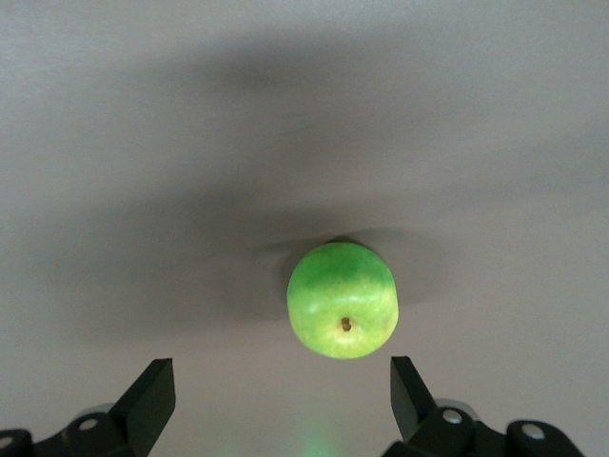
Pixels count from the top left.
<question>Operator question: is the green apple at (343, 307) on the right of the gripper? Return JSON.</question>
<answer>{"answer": true}</answer>
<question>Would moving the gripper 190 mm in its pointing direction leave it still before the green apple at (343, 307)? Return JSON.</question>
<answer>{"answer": false}</answer>
